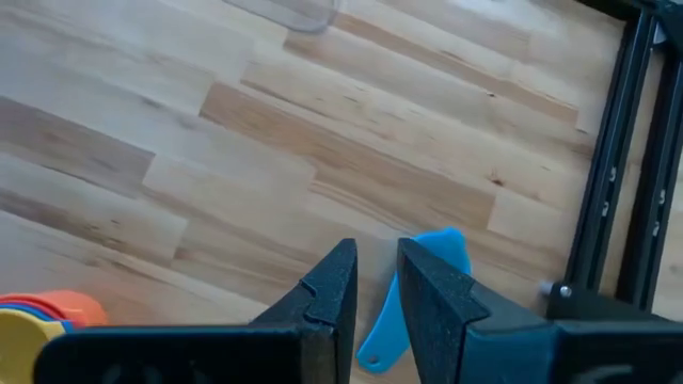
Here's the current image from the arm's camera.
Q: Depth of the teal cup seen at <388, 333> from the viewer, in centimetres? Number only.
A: 28.6
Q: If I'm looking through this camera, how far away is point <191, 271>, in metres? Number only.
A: 0.293
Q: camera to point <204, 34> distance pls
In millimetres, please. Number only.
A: 324
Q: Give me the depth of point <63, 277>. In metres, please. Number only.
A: 0.281
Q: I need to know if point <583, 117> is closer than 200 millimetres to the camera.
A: No.
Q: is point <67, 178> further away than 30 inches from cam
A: No.
